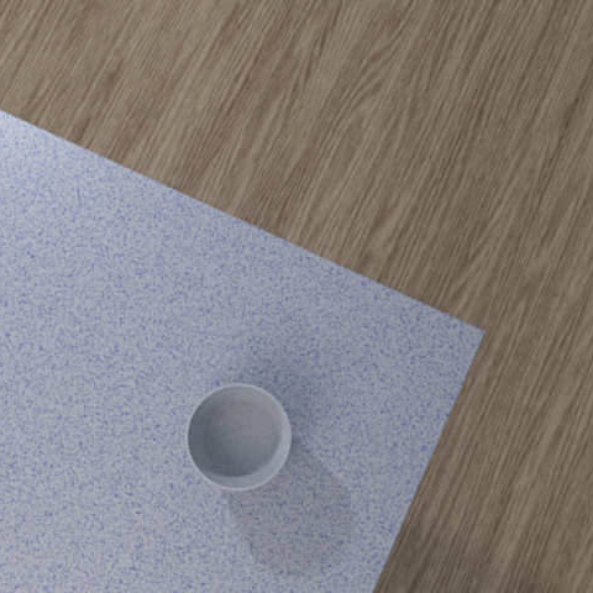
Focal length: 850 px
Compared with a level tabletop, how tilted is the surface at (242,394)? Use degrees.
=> 77
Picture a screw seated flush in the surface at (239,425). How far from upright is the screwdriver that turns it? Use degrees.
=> 0
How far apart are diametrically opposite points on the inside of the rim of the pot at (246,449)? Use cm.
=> 11.2
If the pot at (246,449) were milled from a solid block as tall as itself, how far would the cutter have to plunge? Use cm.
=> 5.5
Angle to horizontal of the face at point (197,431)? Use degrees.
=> 77
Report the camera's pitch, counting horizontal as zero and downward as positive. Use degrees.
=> 79
